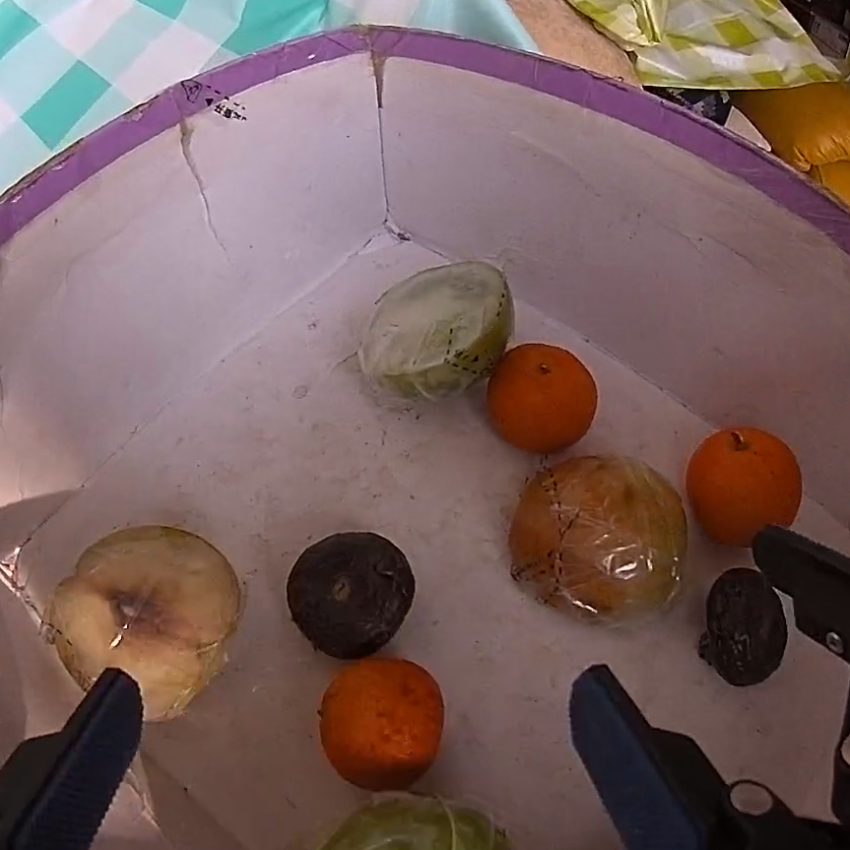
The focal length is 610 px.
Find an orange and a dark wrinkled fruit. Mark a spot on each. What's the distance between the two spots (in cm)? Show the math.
Orange: at (538, 390), depth: about 19.7 cm
Dark wrinkled fruit: at (352, 585), depth: about 17.8 cm
Difference across the image: about 8.9 cm
Depth difference = 19.7 - 17.8 = 1.9 cm
Total distance = sqrt(difference across the image^2 + depth difference^2) = sqrt(8.9^2 + 1.9^2) = 9.1 cm
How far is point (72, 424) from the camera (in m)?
0.208
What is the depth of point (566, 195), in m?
0.197
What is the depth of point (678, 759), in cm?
7.4
